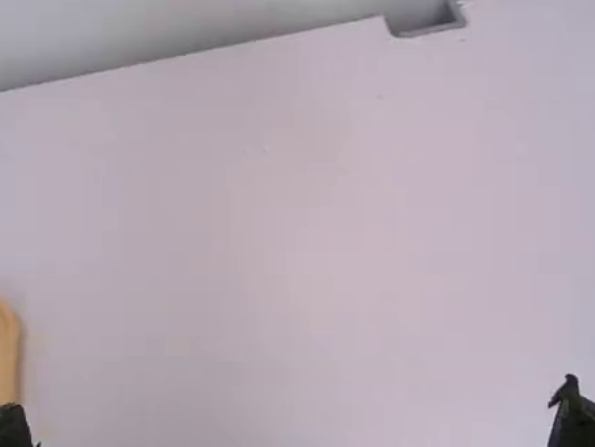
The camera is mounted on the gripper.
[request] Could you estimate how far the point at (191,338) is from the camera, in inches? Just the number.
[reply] 12.8
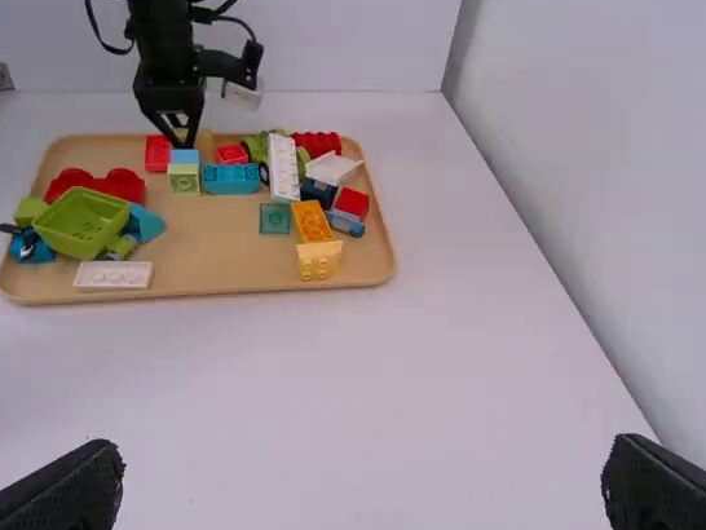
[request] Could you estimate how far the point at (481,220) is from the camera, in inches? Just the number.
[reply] 24.5
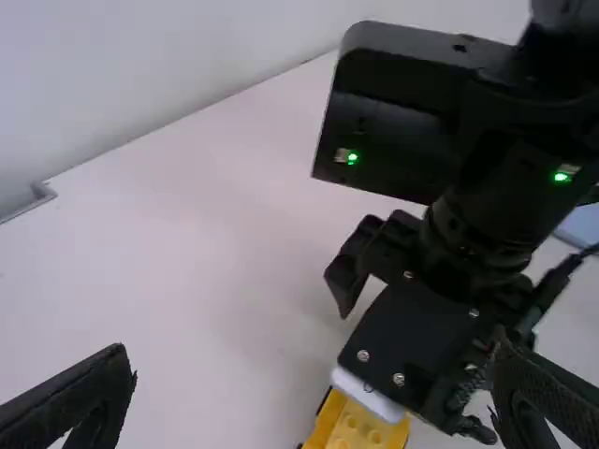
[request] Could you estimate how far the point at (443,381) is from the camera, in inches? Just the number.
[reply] 6.8
